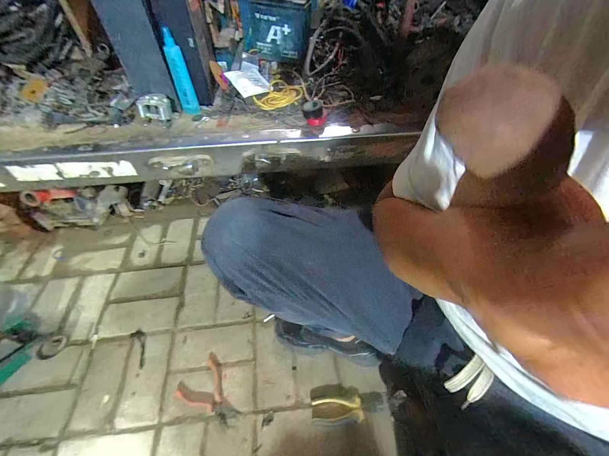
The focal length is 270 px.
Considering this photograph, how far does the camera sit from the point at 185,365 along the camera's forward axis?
2.113 ft

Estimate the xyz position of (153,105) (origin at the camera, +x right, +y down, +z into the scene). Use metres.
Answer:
(-0.394, -0.319, 0.711)

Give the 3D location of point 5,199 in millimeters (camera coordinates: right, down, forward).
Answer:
(-859, -81, 783)

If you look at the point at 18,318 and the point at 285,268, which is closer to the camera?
the point at 285,268

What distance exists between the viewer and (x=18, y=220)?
840 millimetres

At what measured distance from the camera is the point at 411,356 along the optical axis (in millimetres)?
358

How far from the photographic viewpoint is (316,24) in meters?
1.037

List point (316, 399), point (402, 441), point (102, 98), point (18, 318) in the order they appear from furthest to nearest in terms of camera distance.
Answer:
point (102, 98)
point (18, 318)
point (316, 399)
point (402, 441)

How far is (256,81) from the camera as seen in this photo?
0.811 meters

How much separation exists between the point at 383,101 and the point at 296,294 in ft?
2.111

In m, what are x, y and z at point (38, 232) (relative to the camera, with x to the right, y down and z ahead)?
(-0.854, 0.015, 0.873)

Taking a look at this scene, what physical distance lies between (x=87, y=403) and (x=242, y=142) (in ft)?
2.260

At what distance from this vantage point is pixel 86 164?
26.84 inches

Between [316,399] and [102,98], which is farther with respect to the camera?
[102,98]

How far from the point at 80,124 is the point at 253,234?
0.727m

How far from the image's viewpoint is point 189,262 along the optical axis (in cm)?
82.2

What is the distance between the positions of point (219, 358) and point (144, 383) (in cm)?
16.9

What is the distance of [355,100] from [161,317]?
80.2 centimetres

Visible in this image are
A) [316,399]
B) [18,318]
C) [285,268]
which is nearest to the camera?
[285,268]

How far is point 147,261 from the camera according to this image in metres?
0.820

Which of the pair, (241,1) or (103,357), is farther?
(241,1)

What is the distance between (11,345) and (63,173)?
16.16 inches

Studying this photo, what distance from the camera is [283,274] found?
0.354m
